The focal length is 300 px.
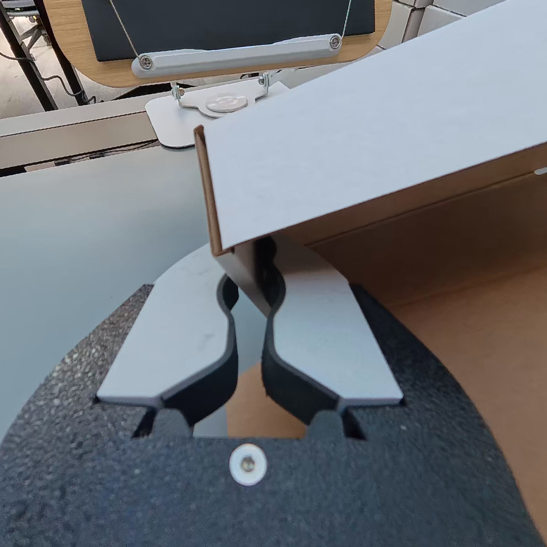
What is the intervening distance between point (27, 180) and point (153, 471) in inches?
15.99

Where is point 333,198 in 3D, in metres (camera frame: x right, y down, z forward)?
(0.014, -0.019, 0.075)

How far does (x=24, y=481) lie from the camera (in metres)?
0.049

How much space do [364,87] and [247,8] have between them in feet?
0.928

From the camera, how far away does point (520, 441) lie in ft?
0.455

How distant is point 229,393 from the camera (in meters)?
0.077

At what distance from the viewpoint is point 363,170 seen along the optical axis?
7.6cm

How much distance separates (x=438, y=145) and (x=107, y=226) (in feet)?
0.940

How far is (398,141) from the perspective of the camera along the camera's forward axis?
78mm

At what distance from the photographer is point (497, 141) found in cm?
7.2

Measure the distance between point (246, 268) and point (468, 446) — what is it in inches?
2.48

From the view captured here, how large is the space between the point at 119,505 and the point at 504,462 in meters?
0.065

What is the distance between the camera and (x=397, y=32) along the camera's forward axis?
1.321ft

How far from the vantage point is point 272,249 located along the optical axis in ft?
0.364

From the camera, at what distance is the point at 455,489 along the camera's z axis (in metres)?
0.054

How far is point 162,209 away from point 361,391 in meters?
0.280

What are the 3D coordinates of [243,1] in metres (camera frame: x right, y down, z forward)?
(-0.030, -0.264, 0.274)

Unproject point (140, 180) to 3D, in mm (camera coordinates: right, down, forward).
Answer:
(-152, -107, 324)
